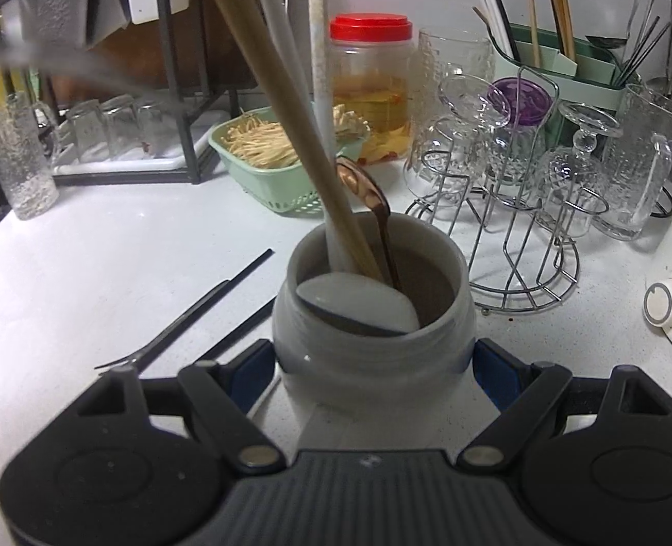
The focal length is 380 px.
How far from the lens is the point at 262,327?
0.897 feet

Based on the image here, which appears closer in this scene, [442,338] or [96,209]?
[442,338]

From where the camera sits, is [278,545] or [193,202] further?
[193,202]

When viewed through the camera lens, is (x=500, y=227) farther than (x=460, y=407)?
Yes

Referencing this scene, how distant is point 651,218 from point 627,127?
16.9 cm

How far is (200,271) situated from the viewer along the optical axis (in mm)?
315

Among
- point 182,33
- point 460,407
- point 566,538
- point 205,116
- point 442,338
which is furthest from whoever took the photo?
point 205,116

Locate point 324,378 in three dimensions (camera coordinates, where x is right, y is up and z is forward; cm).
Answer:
(-0.4, -3.1, 10.8)

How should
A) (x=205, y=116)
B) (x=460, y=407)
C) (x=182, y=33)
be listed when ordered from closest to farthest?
(x=460, y=407), (x=182, y=33), (x=205, y=116)

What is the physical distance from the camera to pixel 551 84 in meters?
0.30

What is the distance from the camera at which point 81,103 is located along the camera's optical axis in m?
0.43

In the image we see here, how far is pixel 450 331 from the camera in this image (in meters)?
0.11

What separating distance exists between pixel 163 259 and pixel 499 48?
392mm

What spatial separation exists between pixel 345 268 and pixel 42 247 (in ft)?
1.35

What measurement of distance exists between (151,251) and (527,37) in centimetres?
47.4

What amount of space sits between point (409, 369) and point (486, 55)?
0.36 m

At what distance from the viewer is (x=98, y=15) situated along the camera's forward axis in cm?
29.3

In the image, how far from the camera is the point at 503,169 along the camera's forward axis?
29.8 centimetres

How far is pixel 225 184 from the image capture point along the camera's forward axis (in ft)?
1.34

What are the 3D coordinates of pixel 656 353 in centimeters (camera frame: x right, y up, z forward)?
(26.4, -7.3, 22.9)

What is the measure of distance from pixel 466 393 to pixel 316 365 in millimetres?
159

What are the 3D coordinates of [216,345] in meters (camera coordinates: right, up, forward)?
(-0.086, -0.052, 0.260)

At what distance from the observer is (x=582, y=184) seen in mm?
268
